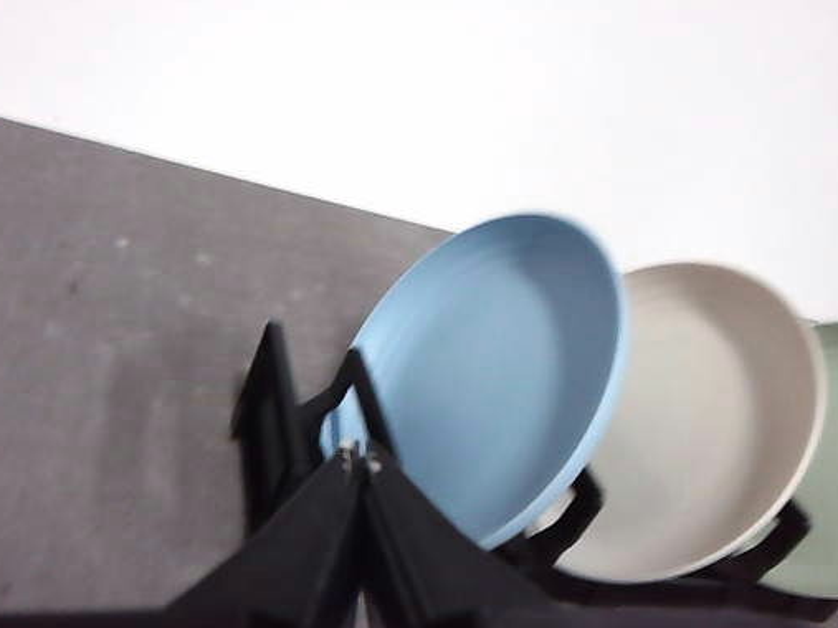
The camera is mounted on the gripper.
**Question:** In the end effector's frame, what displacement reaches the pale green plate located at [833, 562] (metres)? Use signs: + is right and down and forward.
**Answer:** 0.29, 0.23, 0.26

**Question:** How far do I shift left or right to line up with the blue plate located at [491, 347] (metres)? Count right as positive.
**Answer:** 0.07

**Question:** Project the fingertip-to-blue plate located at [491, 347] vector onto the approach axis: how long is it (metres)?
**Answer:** 0.27

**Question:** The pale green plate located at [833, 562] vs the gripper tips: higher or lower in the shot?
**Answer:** lower

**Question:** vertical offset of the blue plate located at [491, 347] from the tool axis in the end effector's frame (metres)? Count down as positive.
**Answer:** 0.09

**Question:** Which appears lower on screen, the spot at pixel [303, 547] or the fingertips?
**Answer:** the spot at pixel [303, 547]

